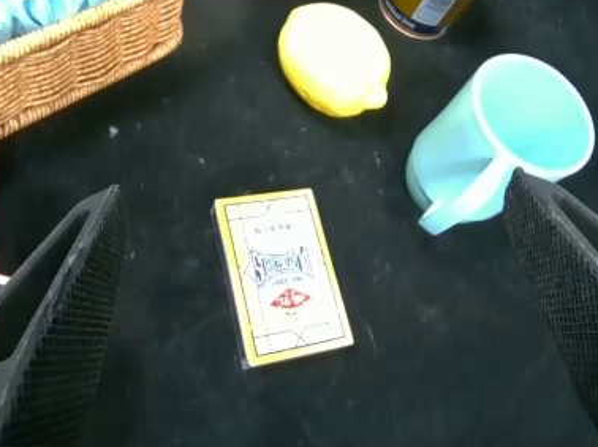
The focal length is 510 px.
(1) Could you tell me the width of the box at (282, 275)?
A) 18 millimeters
B) 62 millimeters
C) 33 millimeters
Solution: B) 62 millimeters
(2) what length is the box at (282, 275)
A) 175 millimeters
B) 96 millimeters
C) 53 millimeters
D) 29 millimeters
Solution: B) 96 millimeters
(3) Let me know the depth of the box at (282, 275).
A) 155 millimeters
B) 291 millimeters
C) 82 millimeters
Solution: B) 291 millimeters
